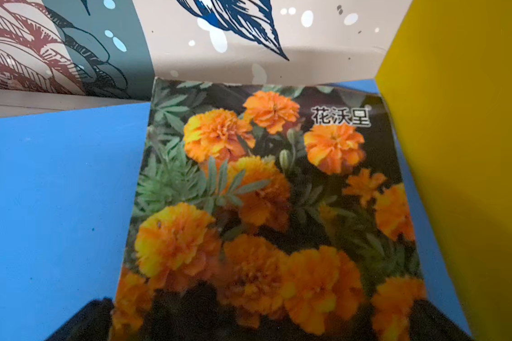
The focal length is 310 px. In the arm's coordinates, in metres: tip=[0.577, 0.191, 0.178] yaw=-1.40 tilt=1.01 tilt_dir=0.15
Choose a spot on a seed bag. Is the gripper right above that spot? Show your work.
Seed bag: at (265, 224)
Going straight down, the gripper lands at: (255, 317)
Offset right in the image ≈ 0.004 m
Offset up in the image ≈ 0.031 m
Image right, in the arm's axes = (cos(yaw), sin(yaw)) = (cos(-1.40), sin(-1.40)) = (0.170, -0.985)
Image up, in the arm's axes = (-sin(yaw), cos(yaw)) = (0.985, 0.170)
Move = offset right × image right + offset up × image up = 0.004 × (0.170, -0.985) + 0.031 × (0.985, 0.170) = (0.031, 0.001) m
Goal = tip + move = (0.577, 0.191) + (0.031, 0.001) = (0.608, 0.192) m
Length of the move = √(0.031² + 0.001²) = 0.031 m
Lined up (within 0.02 m)? 0.031 ≥ 0.02, so no
